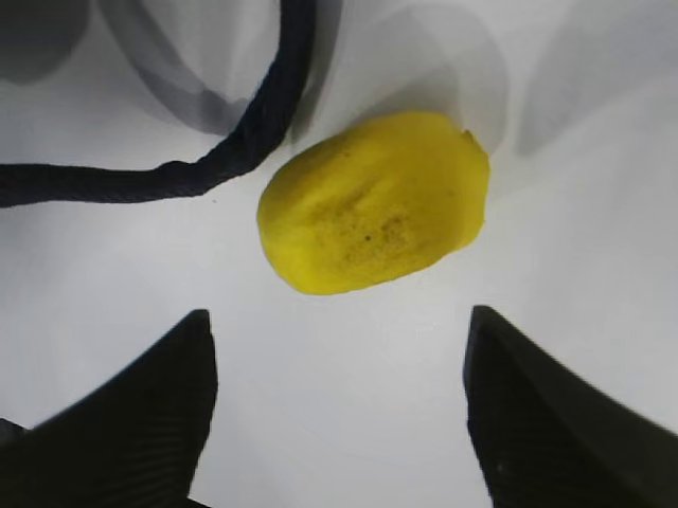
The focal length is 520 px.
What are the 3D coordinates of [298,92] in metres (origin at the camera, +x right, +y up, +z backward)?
(-0.013, 0.044, -0.162)

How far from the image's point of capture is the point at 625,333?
0.539 ft

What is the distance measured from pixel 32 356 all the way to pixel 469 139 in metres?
0.240

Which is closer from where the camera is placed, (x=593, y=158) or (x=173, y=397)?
(x=173, y=397)

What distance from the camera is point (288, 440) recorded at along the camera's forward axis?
0.234 metres

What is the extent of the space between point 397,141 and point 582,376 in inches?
4.09

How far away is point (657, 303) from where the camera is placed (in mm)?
157

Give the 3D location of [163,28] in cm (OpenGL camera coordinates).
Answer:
(-5.9, 6.8, -17.3)

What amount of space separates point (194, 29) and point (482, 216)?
109 millimetres

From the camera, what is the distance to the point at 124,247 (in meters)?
0.215

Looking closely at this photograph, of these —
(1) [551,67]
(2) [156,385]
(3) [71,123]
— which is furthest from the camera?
(3) [71,123]

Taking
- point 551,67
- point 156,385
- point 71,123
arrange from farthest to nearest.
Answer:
point 71,123
point 551,67
point 156,385

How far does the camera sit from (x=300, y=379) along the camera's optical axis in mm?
216

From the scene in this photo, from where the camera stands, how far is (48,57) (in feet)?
0.627

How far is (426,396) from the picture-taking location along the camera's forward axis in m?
0.199

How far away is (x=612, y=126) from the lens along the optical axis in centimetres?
14.1

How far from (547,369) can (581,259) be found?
3.13 inches

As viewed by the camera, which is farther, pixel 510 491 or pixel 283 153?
pixel 283 153

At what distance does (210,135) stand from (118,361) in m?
0.129

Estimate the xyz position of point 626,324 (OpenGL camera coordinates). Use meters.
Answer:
(0.089, -0.028, -0.163)

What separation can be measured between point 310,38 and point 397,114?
3.5cm

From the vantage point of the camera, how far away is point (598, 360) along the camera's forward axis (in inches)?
6.73
